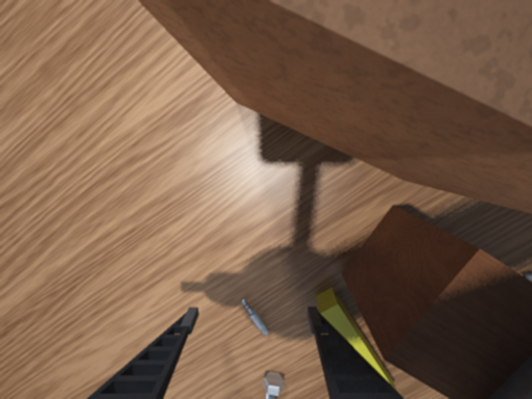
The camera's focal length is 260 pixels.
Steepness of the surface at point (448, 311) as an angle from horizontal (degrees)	0
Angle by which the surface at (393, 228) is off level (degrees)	90
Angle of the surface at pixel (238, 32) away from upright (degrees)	0
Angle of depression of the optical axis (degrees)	78
